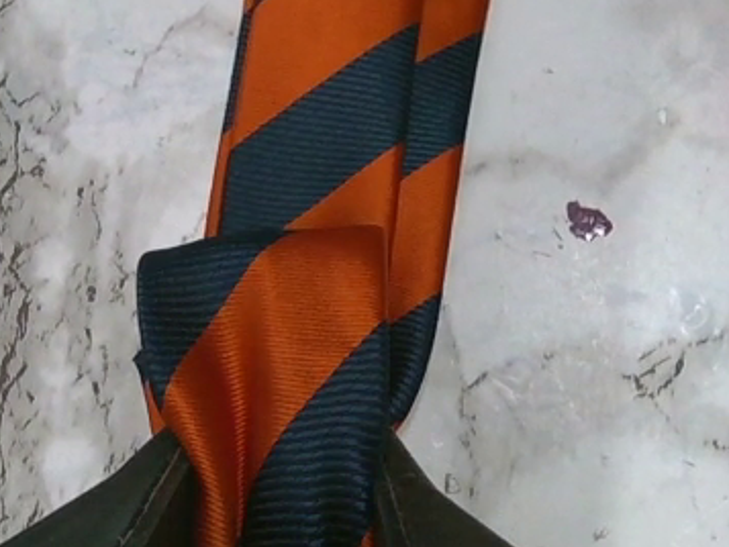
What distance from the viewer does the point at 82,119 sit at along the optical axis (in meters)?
0.170

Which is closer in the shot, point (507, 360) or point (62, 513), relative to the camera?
point (62, 513)

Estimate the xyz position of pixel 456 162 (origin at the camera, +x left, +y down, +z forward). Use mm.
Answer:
(-18, -22, 167)

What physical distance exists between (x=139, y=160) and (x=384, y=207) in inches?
2.10

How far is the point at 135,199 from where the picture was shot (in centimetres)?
16.6

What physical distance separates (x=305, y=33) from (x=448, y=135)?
36mm

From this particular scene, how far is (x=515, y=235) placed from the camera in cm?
16.7

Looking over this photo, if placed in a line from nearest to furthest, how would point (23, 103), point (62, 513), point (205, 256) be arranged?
point (62, 513) < point (205, 256) < point (23, 103)

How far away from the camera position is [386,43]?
166mm

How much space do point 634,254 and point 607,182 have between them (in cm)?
1.6

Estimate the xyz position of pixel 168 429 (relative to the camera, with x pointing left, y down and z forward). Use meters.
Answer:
(0.032, 0.025, 0.128)

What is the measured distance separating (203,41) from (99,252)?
0.051 metres

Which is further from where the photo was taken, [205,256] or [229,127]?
[229,127]

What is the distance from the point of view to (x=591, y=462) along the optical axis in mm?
155

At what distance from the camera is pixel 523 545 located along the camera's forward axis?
0.493ft

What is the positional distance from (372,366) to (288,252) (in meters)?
0.023

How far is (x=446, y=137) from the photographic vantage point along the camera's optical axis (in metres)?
0.167

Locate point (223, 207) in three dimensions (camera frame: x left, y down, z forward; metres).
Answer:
(0.028, -0.013, 0.160)

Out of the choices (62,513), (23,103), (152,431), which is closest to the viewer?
(62,513)

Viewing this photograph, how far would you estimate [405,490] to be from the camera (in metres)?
0.104

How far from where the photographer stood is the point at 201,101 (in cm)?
17.2
